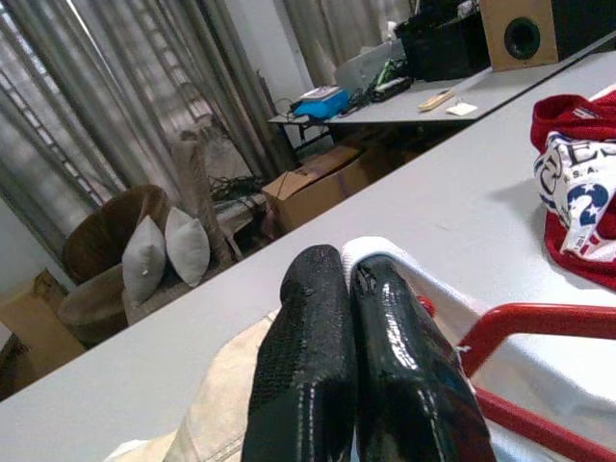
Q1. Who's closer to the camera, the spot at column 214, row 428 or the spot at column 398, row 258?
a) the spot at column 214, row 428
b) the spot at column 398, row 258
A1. b

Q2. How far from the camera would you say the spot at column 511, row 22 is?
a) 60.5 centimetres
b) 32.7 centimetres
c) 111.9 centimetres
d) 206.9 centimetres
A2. c

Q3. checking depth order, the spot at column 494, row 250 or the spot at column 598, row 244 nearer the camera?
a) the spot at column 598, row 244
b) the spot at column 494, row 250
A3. a

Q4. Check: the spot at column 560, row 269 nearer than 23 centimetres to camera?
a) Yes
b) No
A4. b

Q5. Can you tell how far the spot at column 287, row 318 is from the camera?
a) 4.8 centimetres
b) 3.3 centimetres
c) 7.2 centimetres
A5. c

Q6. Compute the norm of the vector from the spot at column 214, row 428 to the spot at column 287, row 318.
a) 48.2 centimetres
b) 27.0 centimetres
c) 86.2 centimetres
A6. b

